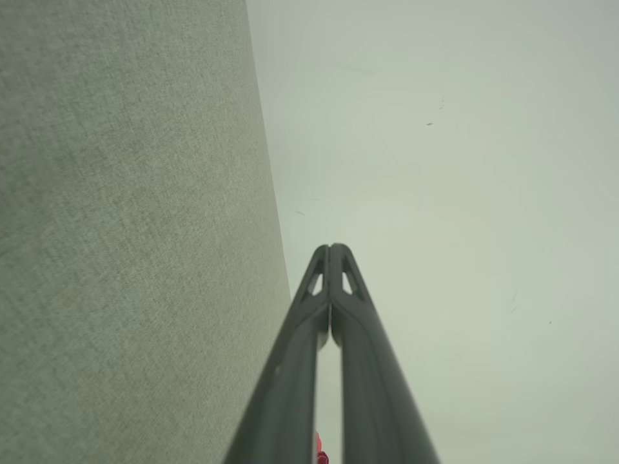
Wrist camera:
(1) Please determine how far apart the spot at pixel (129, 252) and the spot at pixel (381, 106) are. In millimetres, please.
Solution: It comes to 423 mm.
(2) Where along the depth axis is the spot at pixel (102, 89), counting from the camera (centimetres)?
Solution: I'd say 18.3 cm.
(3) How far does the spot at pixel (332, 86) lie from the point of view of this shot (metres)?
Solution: It's roughly 0.497 m from the lens.
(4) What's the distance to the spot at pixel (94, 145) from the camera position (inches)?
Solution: Estimated at 6.9 in.
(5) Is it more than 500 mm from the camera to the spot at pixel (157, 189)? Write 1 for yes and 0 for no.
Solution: 0
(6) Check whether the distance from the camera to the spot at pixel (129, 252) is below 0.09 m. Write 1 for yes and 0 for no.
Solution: 0
